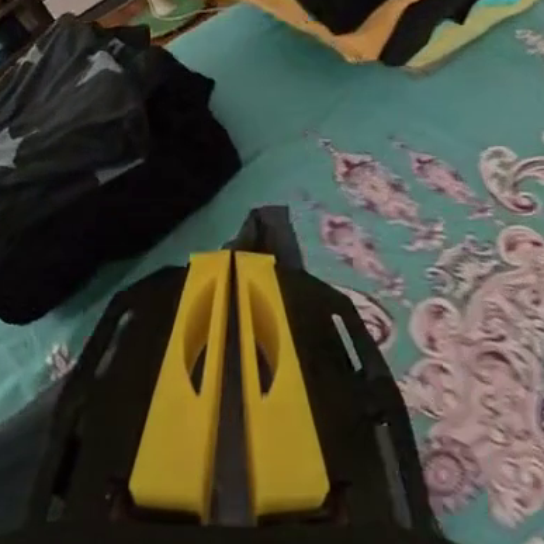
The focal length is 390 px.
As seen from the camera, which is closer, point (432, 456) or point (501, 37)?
point (432, 456)

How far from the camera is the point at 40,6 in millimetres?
2187

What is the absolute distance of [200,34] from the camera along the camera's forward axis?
2.196 feet

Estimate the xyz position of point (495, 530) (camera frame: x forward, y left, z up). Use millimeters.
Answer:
(248, -182, -202)

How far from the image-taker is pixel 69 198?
0.339m

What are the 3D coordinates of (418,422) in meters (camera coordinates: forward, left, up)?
(0.303, -0.122, -0.123)

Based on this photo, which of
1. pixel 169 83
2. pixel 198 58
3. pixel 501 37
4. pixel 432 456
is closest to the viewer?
pixel 432 456

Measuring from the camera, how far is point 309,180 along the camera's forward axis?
44.4 cm

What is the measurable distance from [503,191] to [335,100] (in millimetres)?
247

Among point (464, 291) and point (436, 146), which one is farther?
point (436, 146)

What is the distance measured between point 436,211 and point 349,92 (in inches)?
8.76

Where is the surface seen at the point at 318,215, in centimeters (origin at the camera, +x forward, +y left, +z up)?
(41.8, -5.0, 5.9)

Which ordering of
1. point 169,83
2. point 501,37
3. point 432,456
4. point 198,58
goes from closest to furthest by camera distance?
point 432,456 → point 169,83 → point 501,37 → point 198,58

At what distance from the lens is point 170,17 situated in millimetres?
2053

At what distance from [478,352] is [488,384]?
0.096ft

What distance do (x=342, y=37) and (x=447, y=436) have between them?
37.7cm

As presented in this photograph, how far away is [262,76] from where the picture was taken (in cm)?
56.0

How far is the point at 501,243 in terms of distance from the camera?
1.176ft

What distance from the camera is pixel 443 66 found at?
49.5 cm

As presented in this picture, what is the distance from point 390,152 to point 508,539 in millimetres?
402

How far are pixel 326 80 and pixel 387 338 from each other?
0.377 meters

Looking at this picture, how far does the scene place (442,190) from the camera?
1.318 ft

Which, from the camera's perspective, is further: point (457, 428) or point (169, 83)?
point (169, 83)
